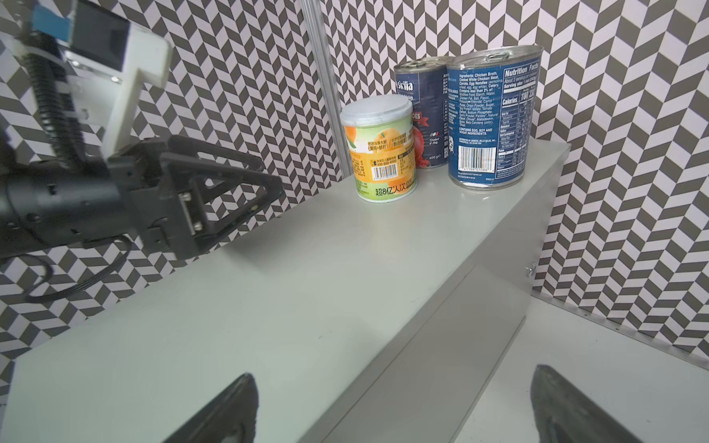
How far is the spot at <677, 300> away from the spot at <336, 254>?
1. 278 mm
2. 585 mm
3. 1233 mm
2. 585 mm
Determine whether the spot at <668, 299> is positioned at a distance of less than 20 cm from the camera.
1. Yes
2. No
2. No
